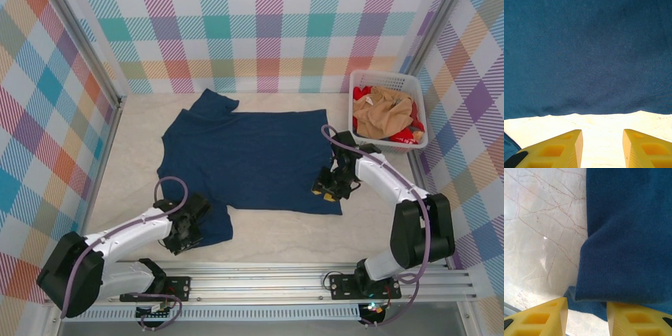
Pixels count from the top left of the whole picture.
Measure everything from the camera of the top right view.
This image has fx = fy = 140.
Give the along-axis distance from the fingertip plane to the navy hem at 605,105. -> 7.7 cm
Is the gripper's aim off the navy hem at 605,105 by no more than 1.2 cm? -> nope
